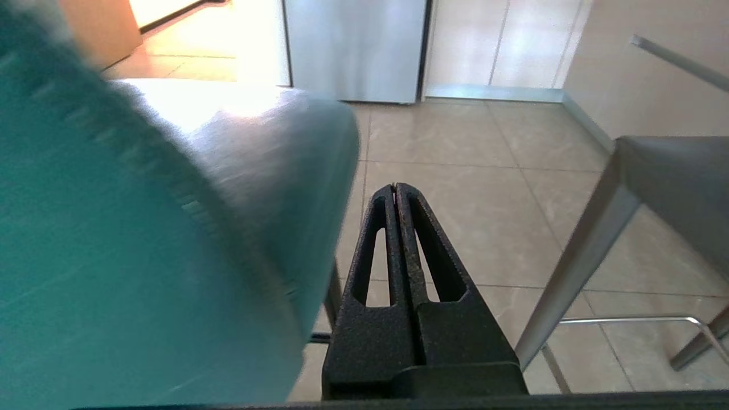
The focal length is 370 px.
Tell me how far into the scene the spot at pixel (465, 45) sits, measured from the camera. A rough figure will do.
Answer:
Looks like 1.7 metres.
Tell me the distance from the viewpoint to the spot at pixel (628, 287). A rough figure will do.
Answer:
Roughly 1.0 metres from the viewpoint.
what is the distance from camera to the spot at pixel (420, 17) minus the distance to the spot at pixel (680, 62)
A rough figure will do.
Answer:
Something like 0.5 metres.
Along the viewing direction, how far away is the spot at pixel (557, 33)? A rough figure will do.
Answer:
The spot at pixel (557, 33) sits about 1.7 metres away.
Give the 3D distance separating the spot at pixel (417, 78) and the spot at pixel (628, 287). A rough figure will do.
Answer:
They're about 1.2 metres apart.
